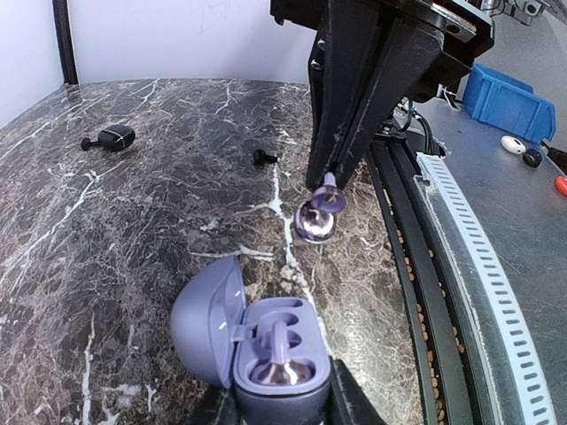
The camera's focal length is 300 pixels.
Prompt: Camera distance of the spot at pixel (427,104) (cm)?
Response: Seen from the camera, the spot at pixel (427,104) lies at a depth of 60.3 centimeters.

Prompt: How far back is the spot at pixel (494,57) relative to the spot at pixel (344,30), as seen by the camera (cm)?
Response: Depth-wise, the spot at pixel (494,57) exceeds the spot at pixel (344,30) by 52.3 centimeters.

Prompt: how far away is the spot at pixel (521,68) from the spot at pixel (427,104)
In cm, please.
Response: distance from the spot at pixel (427,104) to the spot at pixel (521,68) is roughly 41.2 centimeters

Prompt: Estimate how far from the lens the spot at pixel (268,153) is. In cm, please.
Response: Measured from the camera, the spot at pixel (268,153) is 38.1 centimeters away.

